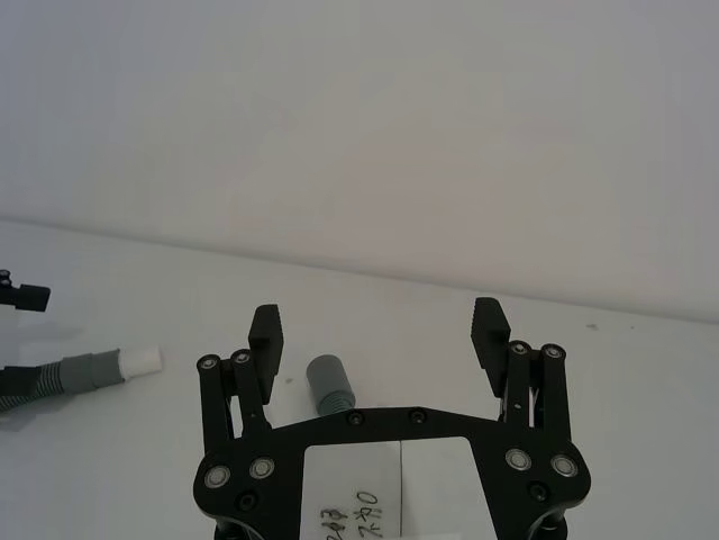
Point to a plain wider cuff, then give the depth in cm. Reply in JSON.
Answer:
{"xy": [329, 383], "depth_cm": 28.3}

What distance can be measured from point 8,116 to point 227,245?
258 mm

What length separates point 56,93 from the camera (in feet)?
1.410

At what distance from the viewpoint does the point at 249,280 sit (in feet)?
1.453

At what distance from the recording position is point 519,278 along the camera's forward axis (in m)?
0.432

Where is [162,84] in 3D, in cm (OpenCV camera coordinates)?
(-18.4, -17.1, 40.5)

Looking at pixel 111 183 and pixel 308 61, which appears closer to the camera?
pixel 308 61

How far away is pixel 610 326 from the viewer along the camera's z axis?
0.408 m

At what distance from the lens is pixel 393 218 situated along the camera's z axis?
16.89 inches

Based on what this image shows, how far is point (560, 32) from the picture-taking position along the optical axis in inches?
12.56

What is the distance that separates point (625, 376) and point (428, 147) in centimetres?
25.1

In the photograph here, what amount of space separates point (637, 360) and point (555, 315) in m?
0.076

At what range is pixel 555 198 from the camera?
15.18 inches

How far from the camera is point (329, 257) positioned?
469 millimetres

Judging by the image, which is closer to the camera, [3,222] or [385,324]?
[385,324]

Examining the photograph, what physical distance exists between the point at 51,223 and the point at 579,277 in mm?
588

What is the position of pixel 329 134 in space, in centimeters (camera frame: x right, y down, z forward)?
(-2.9, -12.2, 39.8)

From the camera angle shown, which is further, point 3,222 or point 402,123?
point 3,222
